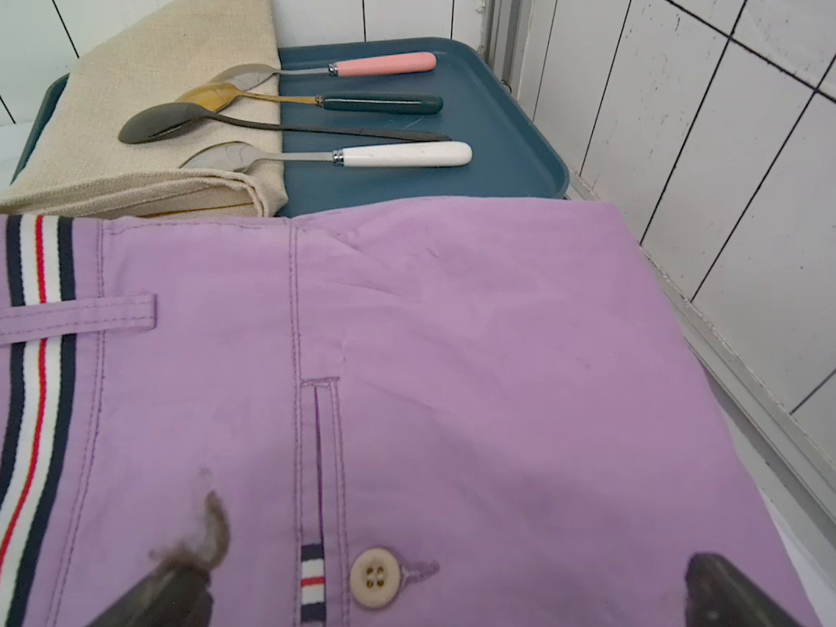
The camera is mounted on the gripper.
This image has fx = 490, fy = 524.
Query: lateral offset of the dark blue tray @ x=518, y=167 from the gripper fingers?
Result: right 0.04 meters
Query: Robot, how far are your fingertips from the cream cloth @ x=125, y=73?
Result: 0.40 meters
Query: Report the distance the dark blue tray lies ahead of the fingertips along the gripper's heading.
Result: 0.29 meters
